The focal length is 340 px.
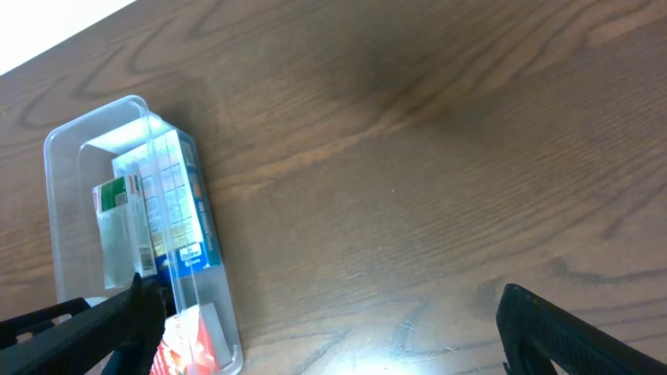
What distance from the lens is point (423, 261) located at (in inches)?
13.57

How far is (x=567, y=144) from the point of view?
1.085ft

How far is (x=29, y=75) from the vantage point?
0.526 m

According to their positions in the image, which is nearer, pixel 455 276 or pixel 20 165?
pixel 455 276

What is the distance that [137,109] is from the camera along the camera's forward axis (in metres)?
0.365

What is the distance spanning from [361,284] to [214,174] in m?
0.222

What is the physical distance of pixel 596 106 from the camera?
1.083ft

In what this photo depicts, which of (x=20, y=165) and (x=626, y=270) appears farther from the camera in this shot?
(x=20, y=165)

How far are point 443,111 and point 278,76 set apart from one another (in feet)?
0.663

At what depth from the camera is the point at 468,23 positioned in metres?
0.374

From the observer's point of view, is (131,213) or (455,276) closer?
(455,276)

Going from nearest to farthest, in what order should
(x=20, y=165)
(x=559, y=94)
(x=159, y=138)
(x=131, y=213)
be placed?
(x=559, y=94) < (x=131, y=213) < (x=159, y=138) < (x=20, y=165)

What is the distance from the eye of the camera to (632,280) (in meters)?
0.300

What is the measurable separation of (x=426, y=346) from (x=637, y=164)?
0.264 metres

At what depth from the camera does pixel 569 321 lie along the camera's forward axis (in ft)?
0.231

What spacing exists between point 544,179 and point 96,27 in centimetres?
63.9

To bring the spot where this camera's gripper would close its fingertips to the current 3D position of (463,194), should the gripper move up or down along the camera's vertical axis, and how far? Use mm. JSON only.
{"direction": "up", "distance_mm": 26}

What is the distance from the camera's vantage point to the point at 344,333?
0.351 metres

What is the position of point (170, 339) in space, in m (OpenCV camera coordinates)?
(-0.169, 0.162, 0.354)

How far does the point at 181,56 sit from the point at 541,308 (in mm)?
503

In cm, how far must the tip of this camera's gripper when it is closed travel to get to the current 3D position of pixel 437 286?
27.4

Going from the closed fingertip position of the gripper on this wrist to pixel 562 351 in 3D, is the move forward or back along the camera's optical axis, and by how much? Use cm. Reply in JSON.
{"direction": "back", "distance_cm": 2.5}

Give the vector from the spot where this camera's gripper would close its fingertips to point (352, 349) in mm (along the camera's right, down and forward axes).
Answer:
(23, 134, 252)

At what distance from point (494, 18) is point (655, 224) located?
0.255m

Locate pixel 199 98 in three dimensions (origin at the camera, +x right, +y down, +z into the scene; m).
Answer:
(-0.172, -0.115, 0.442)

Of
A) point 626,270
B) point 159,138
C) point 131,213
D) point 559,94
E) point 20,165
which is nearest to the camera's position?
point 626,270

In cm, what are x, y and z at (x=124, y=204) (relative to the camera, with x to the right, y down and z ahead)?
(-22.8, 2.1, 37.2)
